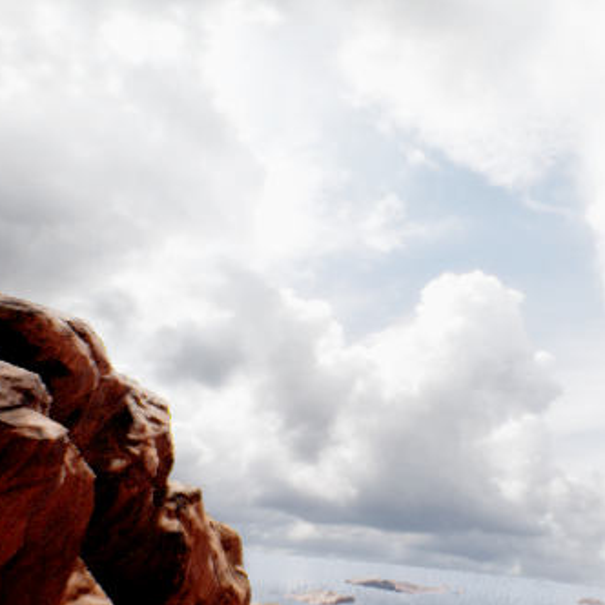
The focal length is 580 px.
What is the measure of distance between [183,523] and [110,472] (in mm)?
3715

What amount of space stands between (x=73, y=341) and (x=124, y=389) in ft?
9.64

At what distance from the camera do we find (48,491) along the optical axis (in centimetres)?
990

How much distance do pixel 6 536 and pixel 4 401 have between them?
2.07m

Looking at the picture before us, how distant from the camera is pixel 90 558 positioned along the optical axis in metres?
15.7

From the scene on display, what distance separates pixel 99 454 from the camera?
15.8 metres

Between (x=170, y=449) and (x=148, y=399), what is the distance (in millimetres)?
2120

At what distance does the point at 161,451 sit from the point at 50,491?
9317 millimetres

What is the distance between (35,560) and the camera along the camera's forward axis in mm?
11522

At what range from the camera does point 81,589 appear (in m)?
12.1

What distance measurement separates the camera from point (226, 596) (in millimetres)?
20166

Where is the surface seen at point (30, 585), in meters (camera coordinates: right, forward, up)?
(-4.86, 11.24, -5.26)

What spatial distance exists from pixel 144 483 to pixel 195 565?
11.8 feet

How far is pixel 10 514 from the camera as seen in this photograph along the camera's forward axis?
8946 mm

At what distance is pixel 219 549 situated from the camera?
22741 mm

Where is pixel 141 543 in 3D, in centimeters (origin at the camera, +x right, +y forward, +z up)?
(-430, 1655, -677)

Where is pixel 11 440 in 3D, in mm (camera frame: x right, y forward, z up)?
(-4034, 8976, -2032)

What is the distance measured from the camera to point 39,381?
36.8 ft
